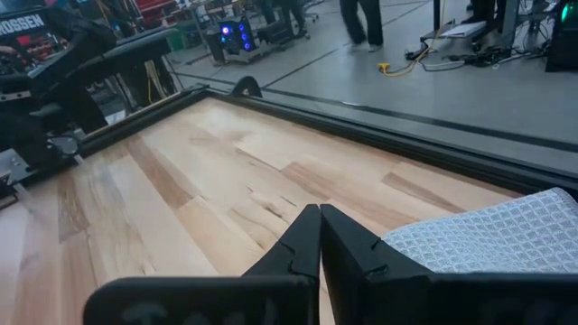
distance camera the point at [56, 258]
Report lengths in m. approx. 0.347 m
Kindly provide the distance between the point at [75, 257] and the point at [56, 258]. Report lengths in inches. approx. 1.2 in
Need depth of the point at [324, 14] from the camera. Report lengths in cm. approx. 551.6 cm
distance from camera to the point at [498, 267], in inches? approx. 7.1 in
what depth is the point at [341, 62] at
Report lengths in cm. approx. 347.1 cm
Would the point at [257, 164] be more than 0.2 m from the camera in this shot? yes
